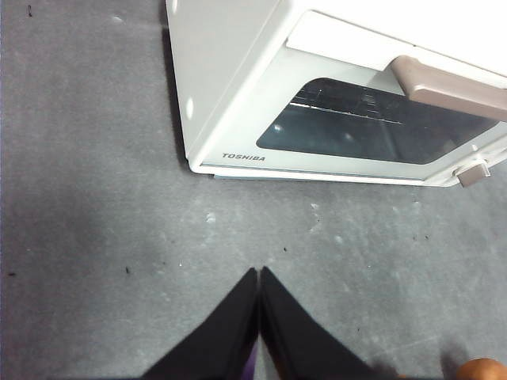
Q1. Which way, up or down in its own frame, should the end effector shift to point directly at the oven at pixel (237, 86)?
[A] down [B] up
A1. [B]

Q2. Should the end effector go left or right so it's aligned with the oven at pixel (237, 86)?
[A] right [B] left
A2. [B]

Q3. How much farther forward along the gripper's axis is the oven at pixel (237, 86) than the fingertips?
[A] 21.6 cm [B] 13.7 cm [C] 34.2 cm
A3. [B]

